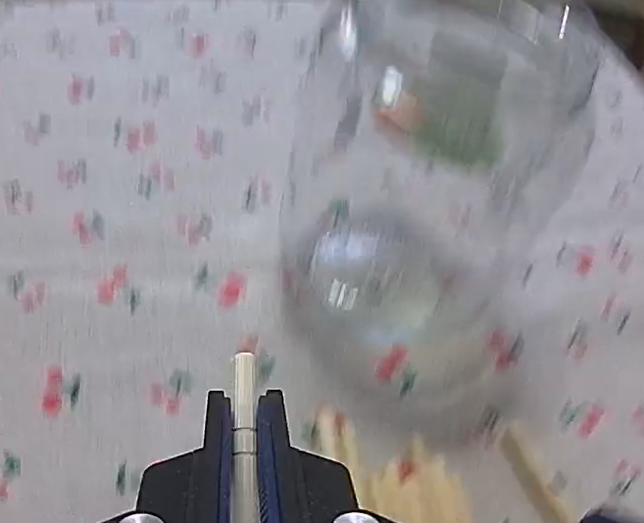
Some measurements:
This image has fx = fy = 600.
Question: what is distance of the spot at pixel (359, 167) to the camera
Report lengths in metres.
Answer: That's 0.160 m.

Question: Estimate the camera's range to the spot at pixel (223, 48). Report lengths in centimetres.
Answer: Somewhere near 30.2 cm.

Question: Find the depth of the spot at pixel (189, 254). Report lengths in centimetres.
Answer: Maybe 22.0 cm.

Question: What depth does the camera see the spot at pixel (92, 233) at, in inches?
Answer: The camera is 8.5 in from the spot at pixel (92, 233).

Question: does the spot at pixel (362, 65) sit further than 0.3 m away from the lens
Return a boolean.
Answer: False

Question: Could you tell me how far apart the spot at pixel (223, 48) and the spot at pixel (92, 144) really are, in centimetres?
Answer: It's about 9.8 cm.

